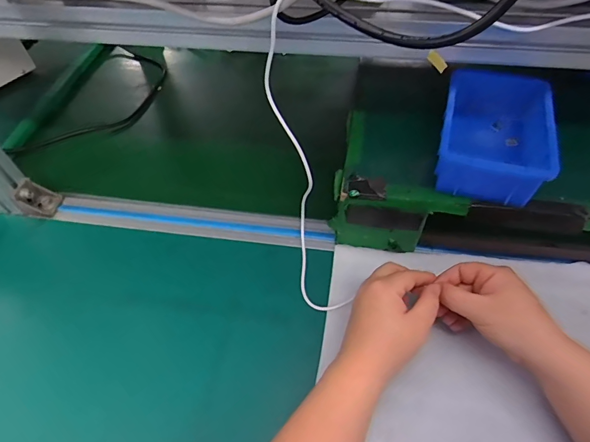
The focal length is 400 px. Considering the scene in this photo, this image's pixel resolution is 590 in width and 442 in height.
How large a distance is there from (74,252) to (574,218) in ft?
1.862

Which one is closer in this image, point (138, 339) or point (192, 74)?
point (138, 339)

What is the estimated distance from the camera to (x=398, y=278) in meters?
0.368

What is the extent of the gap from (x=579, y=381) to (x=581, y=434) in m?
0.046

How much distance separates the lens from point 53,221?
534mm

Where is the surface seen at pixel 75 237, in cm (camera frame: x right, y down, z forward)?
(-28.7, 2.1, 51.9)

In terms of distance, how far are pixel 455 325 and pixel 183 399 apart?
29.3 cm

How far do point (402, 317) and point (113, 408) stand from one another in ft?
1.029

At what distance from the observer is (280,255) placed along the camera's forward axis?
1.597 ft

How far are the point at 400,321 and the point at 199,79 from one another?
0.612m

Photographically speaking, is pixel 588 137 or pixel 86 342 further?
pixel 588 137

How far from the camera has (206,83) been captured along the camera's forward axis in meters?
0.755

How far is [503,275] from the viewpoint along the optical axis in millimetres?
371

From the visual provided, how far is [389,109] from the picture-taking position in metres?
0.481

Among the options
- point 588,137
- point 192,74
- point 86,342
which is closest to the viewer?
point 86,342

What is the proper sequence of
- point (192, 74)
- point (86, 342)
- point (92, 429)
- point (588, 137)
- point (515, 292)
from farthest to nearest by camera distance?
point (192, 74), point (588, 137), point (86, 342), point (92, 429), point (515, 292)

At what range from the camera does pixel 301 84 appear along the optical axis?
81.7cm

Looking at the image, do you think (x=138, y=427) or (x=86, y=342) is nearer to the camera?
(x=138, y=427)

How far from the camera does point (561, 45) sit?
0.393 metres

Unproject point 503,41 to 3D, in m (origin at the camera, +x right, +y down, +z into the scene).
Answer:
(0.206, -0.178, 0.393)

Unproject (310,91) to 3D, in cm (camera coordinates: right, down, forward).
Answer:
(3.1, -25.5, 77.9)

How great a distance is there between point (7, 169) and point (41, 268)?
0.136 m

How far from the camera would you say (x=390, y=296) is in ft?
1.142
